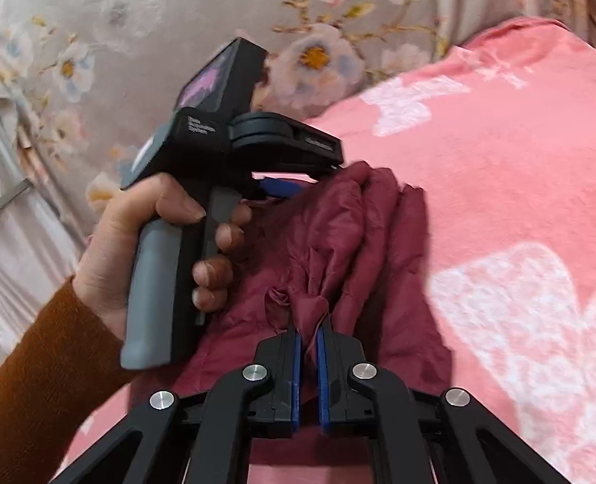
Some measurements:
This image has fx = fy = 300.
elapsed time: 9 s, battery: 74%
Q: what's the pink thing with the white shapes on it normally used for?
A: covering a bed or keeping warm
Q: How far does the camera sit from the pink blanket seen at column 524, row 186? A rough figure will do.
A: 0.23 m.
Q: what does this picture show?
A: a hand holding a grey and black handheld device and a black gripper are both at a bunched-up maroon piece of fabric on a pink patterned blanket.
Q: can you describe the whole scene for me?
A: a dark red, puffy-looking piece of fabric sits bunched up on a pink blanket with white butterfly-like shapes, with a black gripper closed around part of it. on the left, a hand in a brown sleeve holds a grey and black device with a small screen up to the fabric. behind it all is a pale floral backdrop.
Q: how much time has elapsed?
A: 9 seconds have elapsed.
